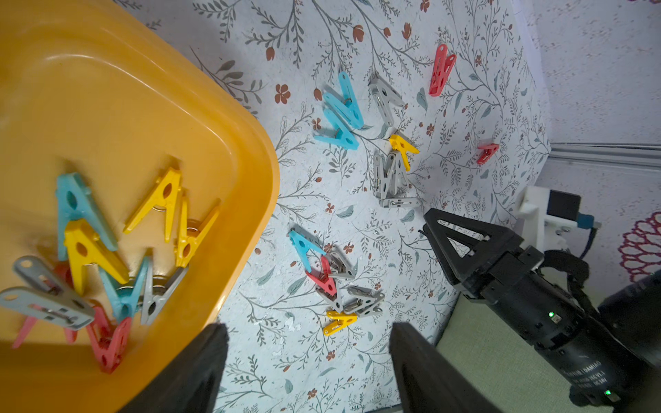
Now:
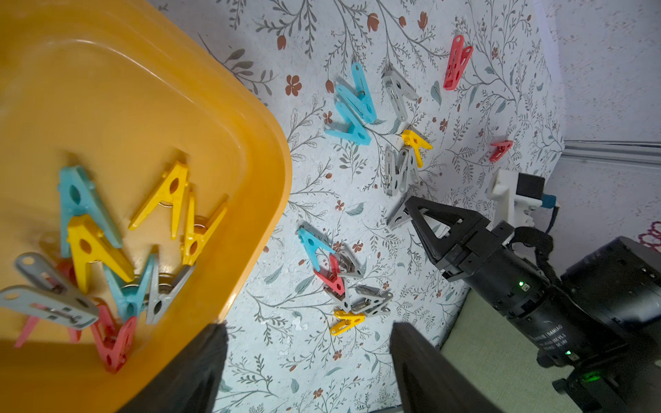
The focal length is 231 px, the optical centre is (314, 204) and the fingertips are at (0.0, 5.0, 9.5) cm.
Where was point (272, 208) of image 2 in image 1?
[261, 212]
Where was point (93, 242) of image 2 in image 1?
[89, 245]
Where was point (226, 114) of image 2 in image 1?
[217, 122]
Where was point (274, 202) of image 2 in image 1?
[263, 206]
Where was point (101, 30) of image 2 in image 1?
[97, 45]
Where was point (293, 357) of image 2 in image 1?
[286, 358]
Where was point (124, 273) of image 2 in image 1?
[119, 275]
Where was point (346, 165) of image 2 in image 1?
[336, 169]
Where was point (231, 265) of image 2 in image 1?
[222, 267]
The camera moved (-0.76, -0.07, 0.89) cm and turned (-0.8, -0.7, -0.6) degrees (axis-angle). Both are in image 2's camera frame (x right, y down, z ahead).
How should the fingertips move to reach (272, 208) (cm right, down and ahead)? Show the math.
In image 1: (261, 212)
Lens distortion: small
Corrected for the turn = (261, 212) rotated by (0.8, 0.7, 0.6) degrees = (264, 208)
Shift in x = 264 - 272 = -8 px, too small to triangulate
Estimated depth ~ 16.2 cm
Right of the camera = (x - centre x) * depth / focal length = (272 - 314) * 16.2 / 231 = -2.9 cm
Down from the camera = (y - centre y) * depth / focal length = (208 - 204) * 16.2 / 231 = 0.3 cm
Offset = (right, down, depth) - fingertips = (-2.9, 0.3, 16.2) - (0.0, 5.0, 9.5) = (-2.9, -4.7, 6.7) cm
Between the fingers? no
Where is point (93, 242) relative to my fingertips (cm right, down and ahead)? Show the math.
In image 1: (89, 245)
Lens distortion: small
Corrected for the turn = (89, 245) rotated by (0.8, 0.7, 0.6) degrees = (95, 239)
Shift in y = 239 - 242 = -3 px, too small to triangulate
Estimated depth ~ 14.8 cm
Right of the camera = (x - centre x) * depth / focal length = (93 - 314) * 14.8 / 231 = -14.2 cm
Down from the camera = (y - centre y) * depth / focal length = (242 - 204) * 14.8 / 231 = 2.4 cm
Offset = (right, down, depth) - fingertips = (-14.2, 2.4, 14.8) - (0.0, 5.0, 9.5) = (-14.2, -2.6, 5.3) cm
Between the fingers? no
